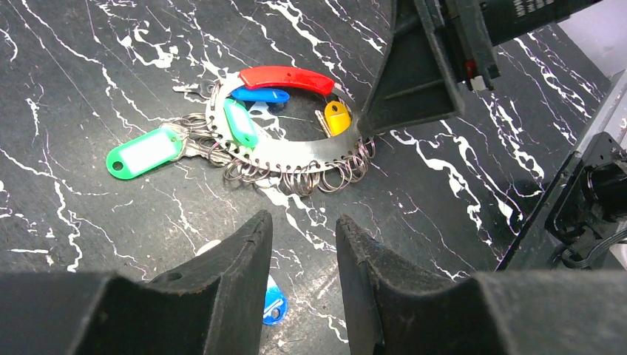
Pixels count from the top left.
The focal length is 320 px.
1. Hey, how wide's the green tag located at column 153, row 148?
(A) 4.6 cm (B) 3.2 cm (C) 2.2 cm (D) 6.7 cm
C
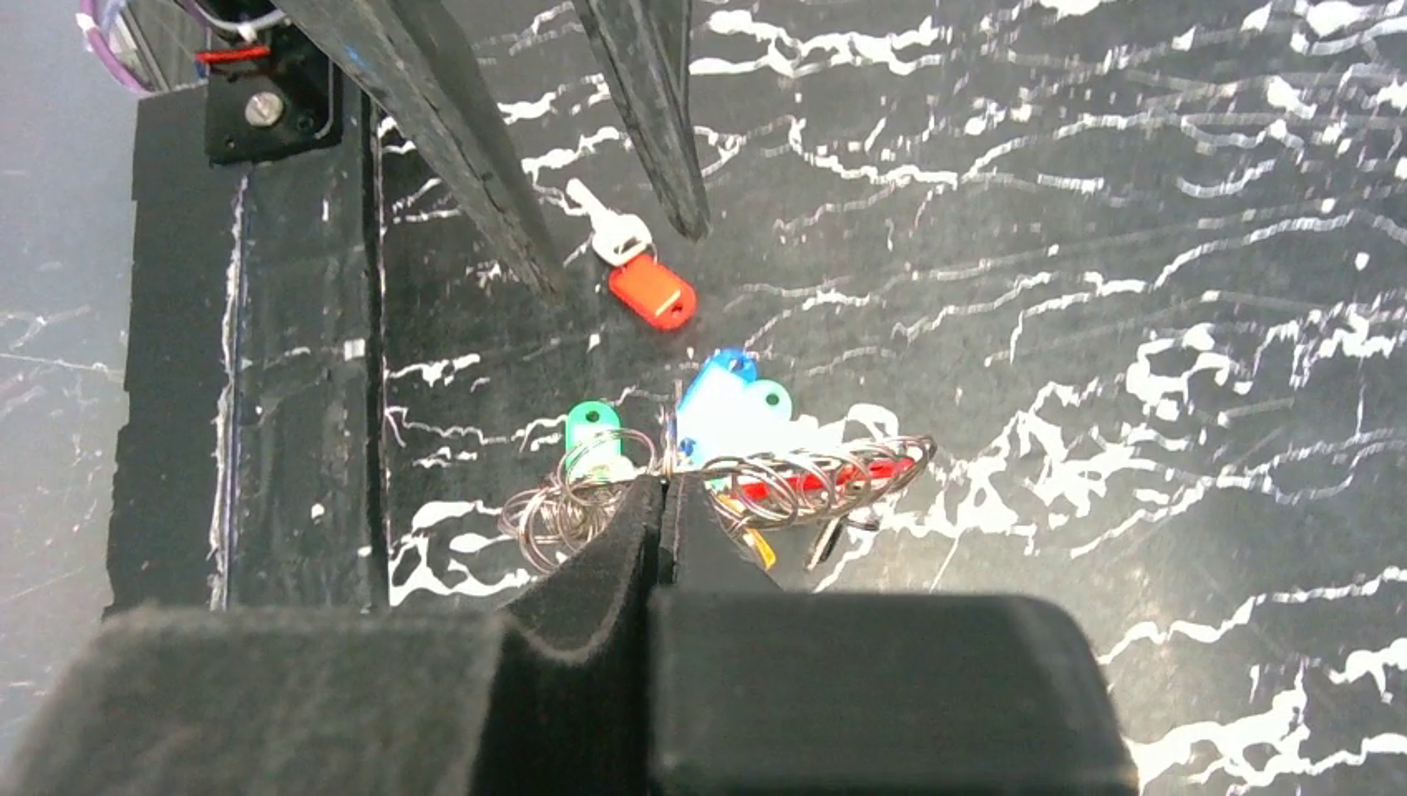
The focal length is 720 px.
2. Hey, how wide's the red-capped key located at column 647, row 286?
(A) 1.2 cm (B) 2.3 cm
B
